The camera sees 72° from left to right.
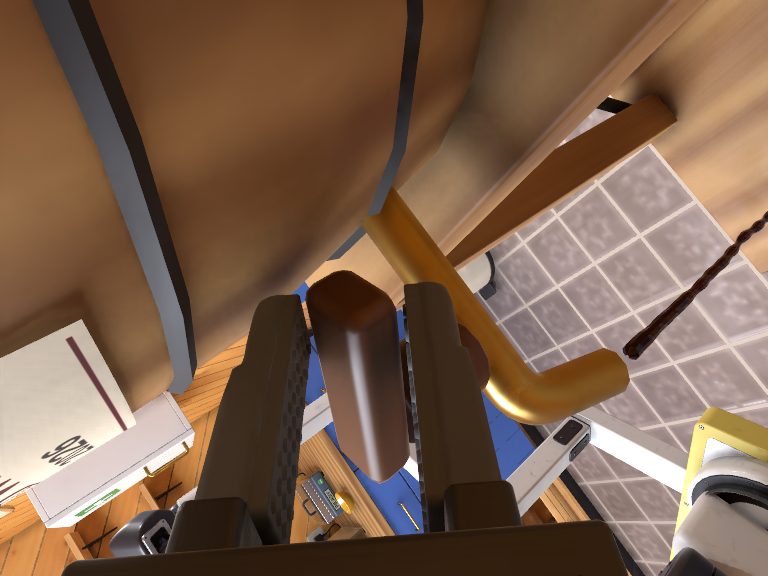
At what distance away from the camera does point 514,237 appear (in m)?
2.039

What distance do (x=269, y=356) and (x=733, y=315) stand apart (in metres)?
1.756

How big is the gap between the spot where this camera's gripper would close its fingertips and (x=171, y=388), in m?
0.062

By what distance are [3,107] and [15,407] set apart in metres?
0.049

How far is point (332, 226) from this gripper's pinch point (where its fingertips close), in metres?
0.025

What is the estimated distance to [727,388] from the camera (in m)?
1.653

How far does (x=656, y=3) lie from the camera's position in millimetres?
115

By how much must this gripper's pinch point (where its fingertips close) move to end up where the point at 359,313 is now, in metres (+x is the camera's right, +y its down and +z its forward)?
(0.002, -0.001, -0.021)

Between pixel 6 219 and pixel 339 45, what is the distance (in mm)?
62

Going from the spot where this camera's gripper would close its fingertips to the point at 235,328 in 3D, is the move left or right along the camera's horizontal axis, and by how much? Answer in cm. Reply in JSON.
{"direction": "left", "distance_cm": 3.1}

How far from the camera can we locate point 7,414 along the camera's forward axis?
3.40 inches

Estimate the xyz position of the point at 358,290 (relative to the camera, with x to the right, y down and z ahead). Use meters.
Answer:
(-0.005, 0.001, 0.114)

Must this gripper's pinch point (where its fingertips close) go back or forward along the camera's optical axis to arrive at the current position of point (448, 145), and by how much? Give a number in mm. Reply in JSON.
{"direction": "forward", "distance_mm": 53}

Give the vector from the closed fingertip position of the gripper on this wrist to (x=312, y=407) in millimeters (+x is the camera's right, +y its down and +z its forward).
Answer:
(-94, 162, 616)

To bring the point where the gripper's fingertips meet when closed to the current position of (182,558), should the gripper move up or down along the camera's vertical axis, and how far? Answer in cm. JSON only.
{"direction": "down", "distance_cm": 2.7}

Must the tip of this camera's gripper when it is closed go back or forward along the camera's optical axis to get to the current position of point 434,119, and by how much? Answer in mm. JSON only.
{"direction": "forward", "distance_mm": 24}

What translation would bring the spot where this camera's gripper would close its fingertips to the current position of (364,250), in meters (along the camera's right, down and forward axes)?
(-0.003, -0.025, 0.130)

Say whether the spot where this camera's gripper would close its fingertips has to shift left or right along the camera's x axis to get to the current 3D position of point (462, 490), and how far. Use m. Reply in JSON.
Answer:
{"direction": "right", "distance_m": 0.019}

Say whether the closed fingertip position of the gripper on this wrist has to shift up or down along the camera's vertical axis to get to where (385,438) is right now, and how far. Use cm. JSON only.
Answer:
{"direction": "down", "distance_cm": 3.1}

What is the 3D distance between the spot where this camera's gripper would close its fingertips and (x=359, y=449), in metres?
0.036
